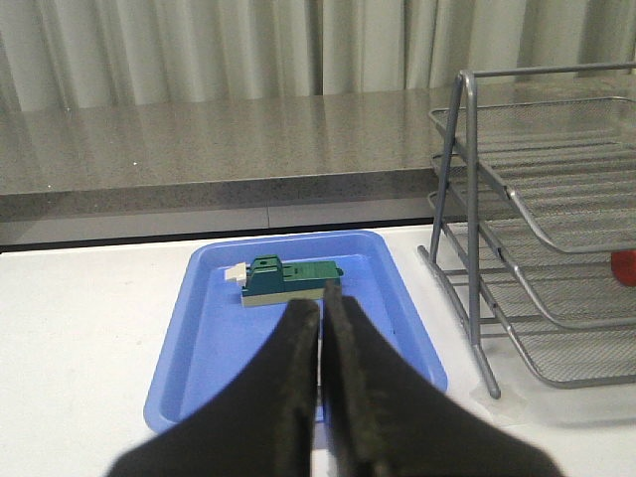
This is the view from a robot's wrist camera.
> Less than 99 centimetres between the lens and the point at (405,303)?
yes
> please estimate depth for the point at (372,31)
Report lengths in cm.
Looks like 118.9 centimetres.
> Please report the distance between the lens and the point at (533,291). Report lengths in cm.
Maybe 37.1 centimetres.
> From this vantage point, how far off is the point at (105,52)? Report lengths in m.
The point at (105,52) sits about 1.216 metres away.
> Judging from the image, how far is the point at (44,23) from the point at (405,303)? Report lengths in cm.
approx 113.8 centimetres
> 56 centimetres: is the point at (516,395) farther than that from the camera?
no
